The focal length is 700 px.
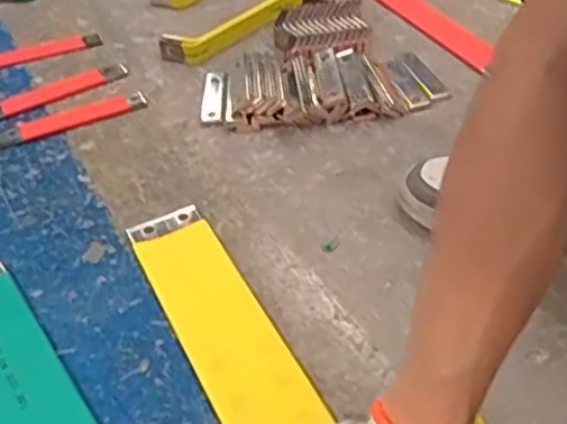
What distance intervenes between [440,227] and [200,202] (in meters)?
0.412

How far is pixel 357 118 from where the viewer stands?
0.848 meters

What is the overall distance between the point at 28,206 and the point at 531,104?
58.3cm

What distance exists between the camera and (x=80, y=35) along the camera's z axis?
103.5 centimetres

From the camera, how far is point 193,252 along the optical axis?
2.332ft

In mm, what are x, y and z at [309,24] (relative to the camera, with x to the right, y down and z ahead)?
(36, -262, 984)

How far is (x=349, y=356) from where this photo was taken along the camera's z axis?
1.992 feet

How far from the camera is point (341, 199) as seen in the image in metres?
0.753

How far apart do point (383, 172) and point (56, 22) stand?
23.29 inches

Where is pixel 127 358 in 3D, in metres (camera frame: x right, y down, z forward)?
(-0.138, 0.130, 0.621)

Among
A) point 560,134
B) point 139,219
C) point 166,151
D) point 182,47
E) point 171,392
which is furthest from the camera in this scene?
point 182,47

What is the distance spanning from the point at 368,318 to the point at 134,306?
22.1cm

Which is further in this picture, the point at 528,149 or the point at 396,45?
the point at 396,45

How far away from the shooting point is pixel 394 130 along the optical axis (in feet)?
2.736

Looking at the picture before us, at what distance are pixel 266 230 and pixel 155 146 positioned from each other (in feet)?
0.685

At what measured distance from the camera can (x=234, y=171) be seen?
31.49 inches

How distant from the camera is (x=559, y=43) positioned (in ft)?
1.142

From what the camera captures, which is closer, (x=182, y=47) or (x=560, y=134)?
(x=560, y=134)

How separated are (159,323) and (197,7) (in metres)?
0.609

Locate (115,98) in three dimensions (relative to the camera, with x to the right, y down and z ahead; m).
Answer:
(-0.218, -0.147, 0.916)

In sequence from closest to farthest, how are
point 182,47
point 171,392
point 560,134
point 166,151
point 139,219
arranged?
point 560,134
point 171,392
point 139,219
point 166,151
point 182,47

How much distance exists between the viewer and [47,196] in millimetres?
782

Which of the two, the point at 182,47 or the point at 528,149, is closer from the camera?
the point at 528,149
